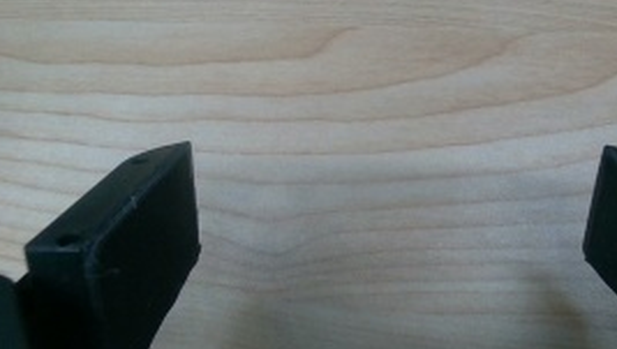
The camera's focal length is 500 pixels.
- what's the real distance pixel (x=611, y=199) to pixel (x=500, y=158)
- 1.6 inches
- Pixel (x=500, y=158) vs pixel (x=137, y=296): is the first one nearer the camera? Return a boolean.
- False
- Not the pixel distance, the real one: how far is pixel (x=137, y=296) from pixel (x=77, y=12)?
- 5.2 inches
- Less than 2.2 inches from the camera: is that where pixel (x=486, y=137) is? Return a boolean.
- False
